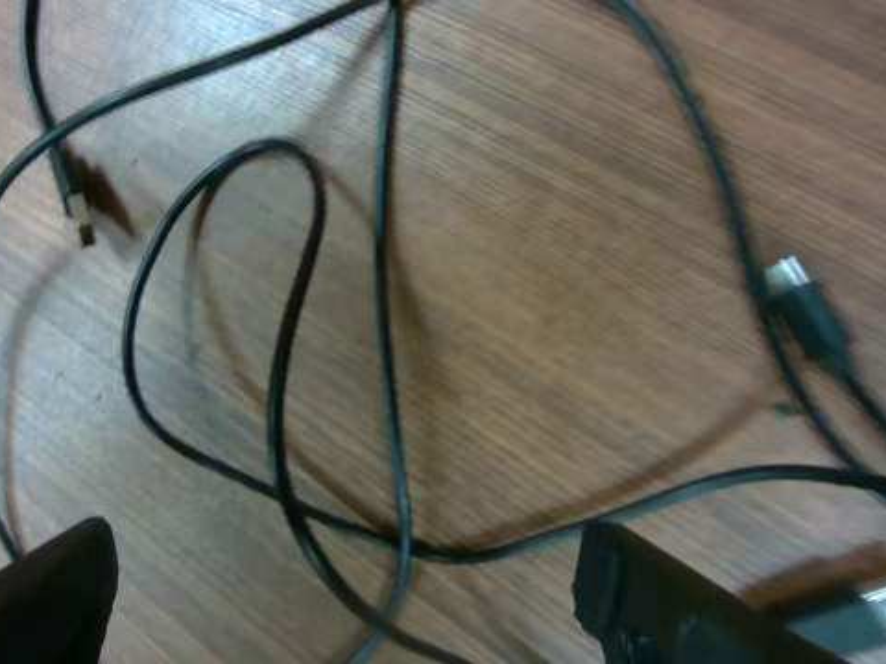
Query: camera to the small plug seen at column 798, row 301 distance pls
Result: Depth: 5.4 in.
